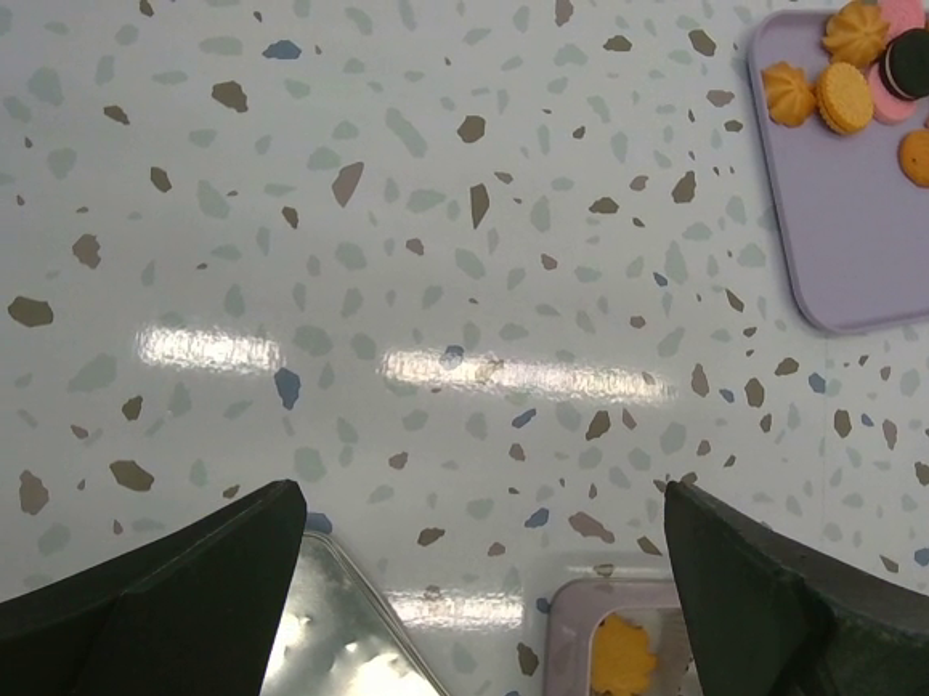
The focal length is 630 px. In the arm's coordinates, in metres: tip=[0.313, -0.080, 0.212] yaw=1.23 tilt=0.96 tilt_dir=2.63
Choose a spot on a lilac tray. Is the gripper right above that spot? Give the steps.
Lilac tray: pixel (891, 241)
Going straight down, the gripper lands at: (405, 469)
Error right in the image ≈ 0.334 m
Error up in the image ≈ 0.159 m
Image right, in the arm's axes = (cos(yaw), sin(yaw)) = (cos(1.23), sin(1.23)) = (0.334, 0.942)
Image up, in the arm's axes = (-sin(yaw), cos(yaw)) = (-0.942, 0.334)
Move = error right × image right + error up × image up = 0.334 × (0.334, 0.942) + 0.159 × (-0.942, 0.334) = (-0.038, 0.368) m
Target = tip + move = (0.313, -0.080) + (-0.038, 0.368) = (0.275, 0.288) m
Distance to move = √((-0.038)² + 0.368²) = 0.370 m
Lined up (within 0.02 m)? 0.370 ≥ 0.02, so no
